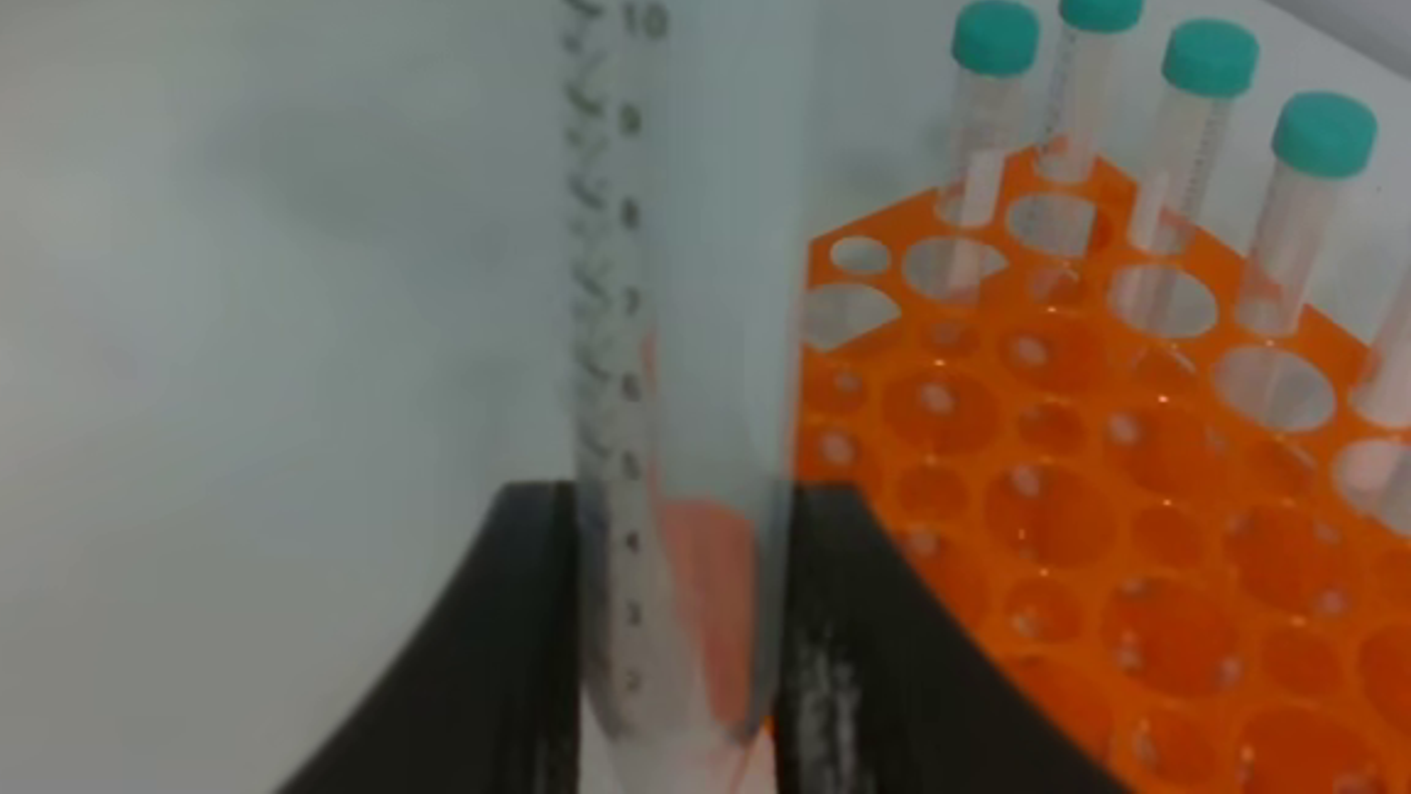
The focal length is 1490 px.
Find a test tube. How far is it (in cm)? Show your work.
Position in the image: (1326, 133)
Edge pixels: (1259, 334), (1339, 94)
Size in pixels = √((1339 - 1259)² + (334 - 94)²) = 253 px
Physical size ≈ 6.8 cm
Depth = focal length · physical size / size in pixels = 1490 · 6.8 / 253 = 40.0 cm
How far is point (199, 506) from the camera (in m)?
0.11
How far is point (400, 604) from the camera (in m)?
0.39
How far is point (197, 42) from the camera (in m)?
0.57
